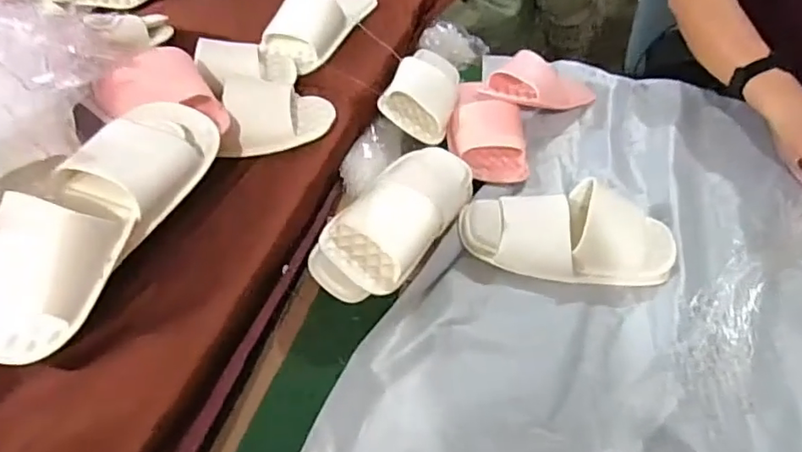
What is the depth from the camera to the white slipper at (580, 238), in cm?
63.3
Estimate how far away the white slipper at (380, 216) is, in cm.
62.7
